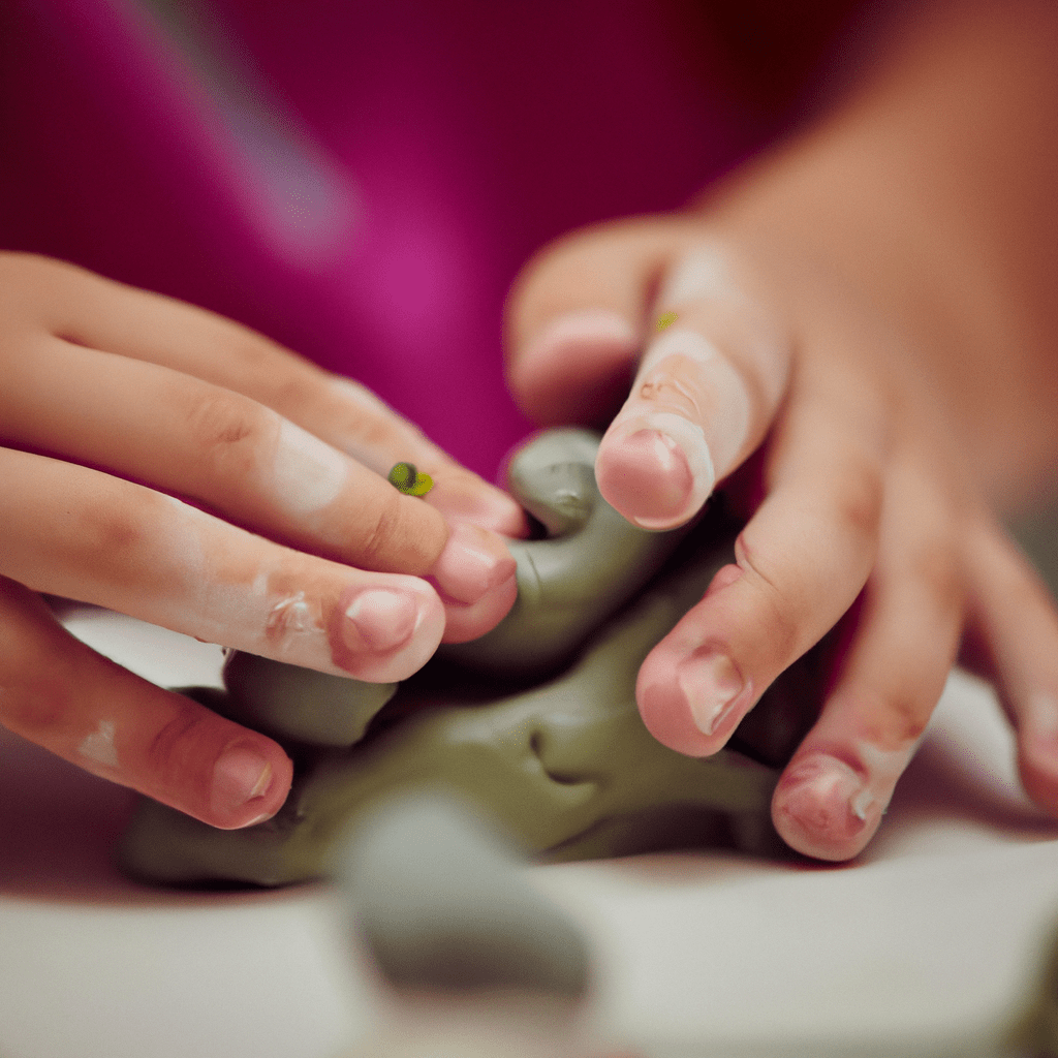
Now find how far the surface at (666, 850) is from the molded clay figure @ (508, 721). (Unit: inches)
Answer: 1.0 in
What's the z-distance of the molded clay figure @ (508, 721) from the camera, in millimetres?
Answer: 133 mm
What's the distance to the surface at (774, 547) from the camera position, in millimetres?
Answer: 139 mm
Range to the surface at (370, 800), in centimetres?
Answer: 13.1 cm
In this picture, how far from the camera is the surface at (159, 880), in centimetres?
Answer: 13.1 cm
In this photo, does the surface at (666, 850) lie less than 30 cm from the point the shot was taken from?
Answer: Yes
